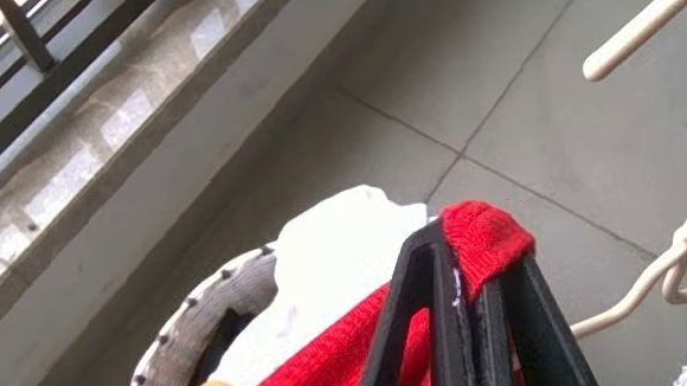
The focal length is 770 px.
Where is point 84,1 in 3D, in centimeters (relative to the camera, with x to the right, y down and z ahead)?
(-28.3, -20.6, 88.2)

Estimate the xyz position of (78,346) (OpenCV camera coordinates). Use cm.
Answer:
(-33.5, 19.4, 97.5)

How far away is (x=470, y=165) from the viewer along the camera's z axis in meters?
1.136

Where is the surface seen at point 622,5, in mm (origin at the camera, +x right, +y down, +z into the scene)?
(454, -306, 1269)

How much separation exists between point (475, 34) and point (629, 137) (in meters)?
0.297

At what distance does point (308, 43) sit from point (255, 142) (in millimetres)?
158

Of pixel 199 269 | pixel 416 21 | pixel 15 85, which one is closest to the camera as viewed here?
pixel 15 85

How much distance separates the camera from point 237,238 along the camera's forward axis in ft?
3.620

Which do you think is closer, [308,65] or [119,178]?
[119,178]

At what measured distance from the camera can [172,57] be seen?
911mm

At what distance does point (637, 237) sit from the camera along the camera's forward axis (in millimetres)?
1059

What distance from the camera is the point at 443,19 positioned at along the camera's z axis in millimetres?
1276

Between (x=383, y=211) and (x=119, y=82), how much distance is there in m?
0.380

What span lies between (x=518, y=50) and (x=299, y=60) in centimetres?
36.4

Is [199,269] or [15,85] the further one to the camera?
[199,269]

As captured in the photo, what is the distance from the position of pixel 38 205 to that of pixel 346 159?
466 mm

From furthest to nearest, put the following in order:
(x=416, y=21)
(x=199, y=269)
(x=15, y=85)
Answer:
(x=416, y=21) → (x=199, y=269) → (x=15, y=85)

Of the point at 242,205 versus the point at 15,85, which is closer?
the point at 15,85

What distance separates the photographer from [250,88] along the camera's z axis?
1032mm

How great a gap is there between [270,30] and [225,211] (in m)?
0.272

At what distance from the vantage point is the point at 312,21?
1.093 metres

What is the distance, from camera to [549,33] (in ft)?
4.107

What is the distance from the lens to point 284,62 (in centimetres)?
108.4
